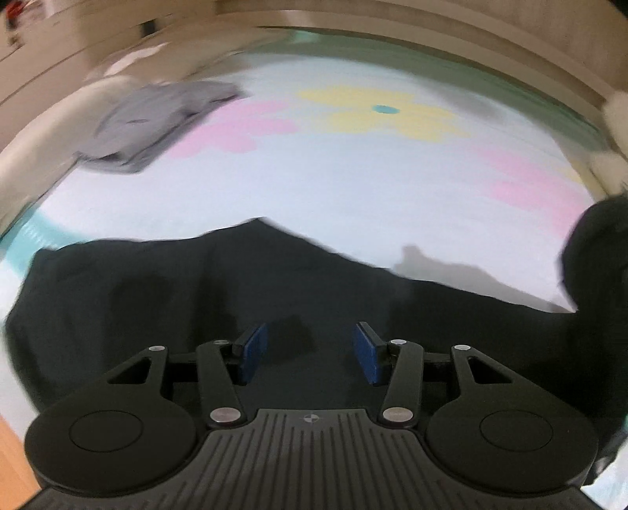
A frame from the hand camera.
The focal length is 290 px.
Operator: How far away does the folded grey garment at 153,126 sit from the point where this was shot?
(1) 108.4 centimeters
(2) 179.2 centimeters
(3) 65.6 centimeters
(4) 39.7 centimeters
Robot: 4
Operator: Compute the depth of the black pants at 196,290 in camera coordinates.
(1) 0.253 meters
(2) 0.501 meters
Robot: 1
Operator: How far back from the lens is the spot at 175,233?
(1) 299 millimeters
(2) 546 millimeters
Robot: 1
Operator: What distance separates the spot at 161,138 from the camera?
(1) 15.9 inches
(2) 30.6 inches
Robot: 1
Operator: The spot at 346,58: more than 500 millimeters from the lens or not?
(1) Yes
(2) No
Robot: 1
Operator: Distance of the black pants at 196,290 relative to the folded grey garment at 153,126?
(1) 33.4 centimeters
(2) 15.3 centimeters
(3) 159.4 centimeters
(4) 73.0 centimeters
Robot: 1
